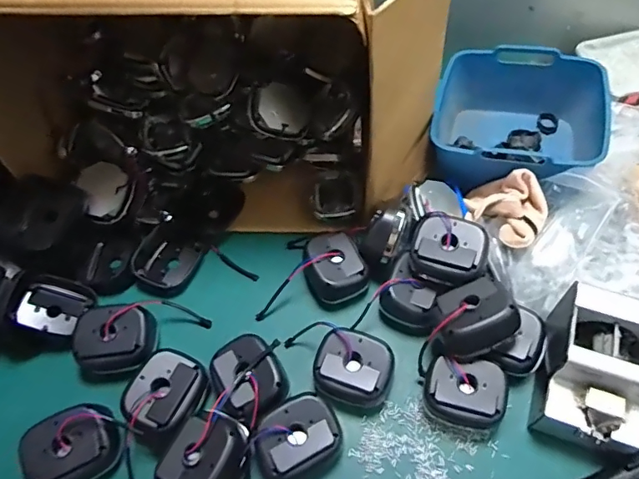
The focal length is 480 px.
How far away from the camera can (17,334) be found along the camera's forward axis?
806mm

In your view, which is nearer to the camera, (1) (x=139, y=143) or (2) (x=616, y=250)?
(2) (x=616, y=250)

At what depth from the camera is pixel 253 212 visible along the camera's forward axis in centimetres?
91.1

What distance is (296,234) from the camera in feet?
2.98

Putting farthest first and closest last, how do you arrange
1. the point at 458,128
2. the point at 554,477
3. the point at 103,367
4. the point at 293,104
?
1. the point at 458,128
2. the point at 293,104
3. the point at 103,367
4. the point at 554,477

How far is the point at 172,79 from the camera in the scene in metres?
0.86

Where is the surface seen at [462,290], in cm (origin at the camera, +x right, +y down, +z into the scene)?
(20.9, 7.5, 68.5)

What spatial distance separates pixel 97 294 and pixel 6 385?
196mm

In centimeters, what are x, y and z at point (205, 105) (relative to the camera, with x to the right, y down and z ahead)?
(-20.3, -24.1, 87.0)

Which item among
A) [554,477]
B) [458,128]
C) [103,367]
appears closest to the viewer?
[554,477]

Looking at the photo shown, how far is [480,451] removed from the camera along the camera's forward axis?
663mm

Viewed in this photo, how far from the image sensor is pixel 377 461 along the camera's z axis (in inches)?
26.46

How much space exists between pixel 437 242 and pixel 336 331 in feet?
0.67

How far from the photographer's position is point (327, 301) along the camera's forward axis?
2.609 ft

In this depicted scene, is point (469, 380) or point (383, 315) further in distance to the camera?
point (383, 315)

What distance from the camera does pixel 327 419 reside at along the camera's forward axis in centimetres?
64.9

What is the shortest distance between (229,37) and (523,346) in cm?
74.0

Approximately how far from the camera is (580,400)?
0.61 metres

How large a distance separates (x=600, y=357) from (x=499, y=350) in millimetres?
127

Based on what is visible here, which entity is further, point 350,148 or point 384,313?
point 350,148

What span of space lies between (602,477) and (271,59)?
79.6 cm

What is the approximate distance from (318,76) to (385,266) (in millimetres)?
358

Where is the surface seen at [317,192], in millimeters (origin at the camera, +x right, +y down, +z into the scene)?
(-2, -91, 917)
